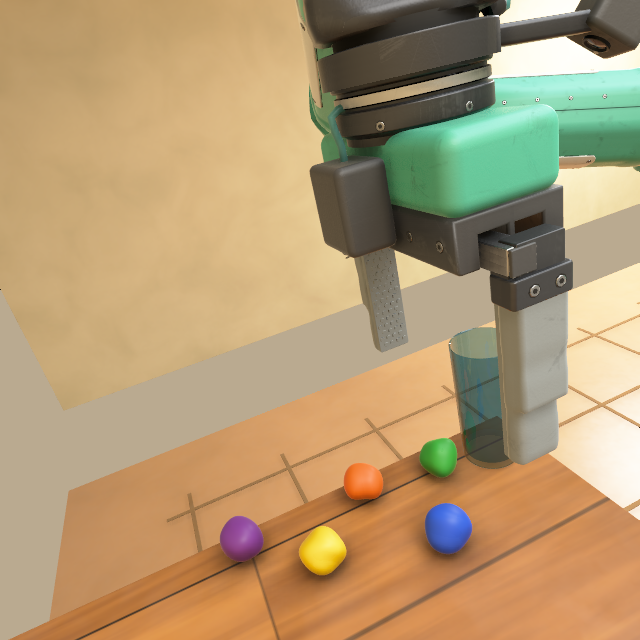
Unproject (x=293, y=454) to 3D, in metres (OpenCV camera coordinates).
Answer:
(-0.111, 0.564, 2.060)

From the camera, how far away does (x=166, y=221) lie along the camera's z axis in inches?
106.33

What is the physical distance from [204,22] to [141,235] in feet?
3.687

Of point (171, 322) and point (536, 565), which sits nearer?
point (536, 565)

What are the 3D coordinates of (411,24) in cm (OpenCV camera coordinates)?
(3.1, -9.9, 16.5)

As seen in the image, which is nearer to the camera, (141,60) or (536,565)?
(536,565)

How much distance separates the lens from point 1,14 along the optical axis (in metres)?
2.173

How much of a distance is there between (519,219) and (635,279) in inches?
124.61

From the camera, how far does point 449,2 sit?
164mm

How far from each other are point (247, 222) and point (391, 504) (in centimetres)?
249.1

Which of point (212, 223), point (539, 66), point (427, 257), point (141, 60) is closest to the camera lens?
point (427, 257)

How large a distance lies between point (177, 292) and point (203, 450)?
3.363ft

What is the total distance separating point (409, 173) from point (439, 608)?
0.407 metres

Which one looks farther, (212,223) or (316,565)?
(212,223)

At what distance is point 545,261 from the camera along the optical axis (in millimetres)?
162

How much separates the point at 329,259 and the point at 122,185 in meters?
1.268

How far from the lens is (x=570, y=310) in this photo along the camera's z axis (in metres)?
2.649

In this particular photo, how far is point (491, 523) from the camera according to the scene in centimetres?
49.9

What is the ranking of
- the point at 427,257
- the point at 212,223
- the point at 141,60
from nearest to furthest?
1. the point at 427,257
2. the point at 141,60
3. the point at 212,223

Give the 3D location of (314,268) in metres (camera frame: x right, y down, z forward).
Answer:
(-0.035, -0.326, 3.108)

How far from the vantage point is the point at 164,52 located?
2.440 meters

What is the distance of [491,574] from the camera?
17.74 inches

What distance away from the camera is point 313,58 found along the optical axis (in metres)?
0.276
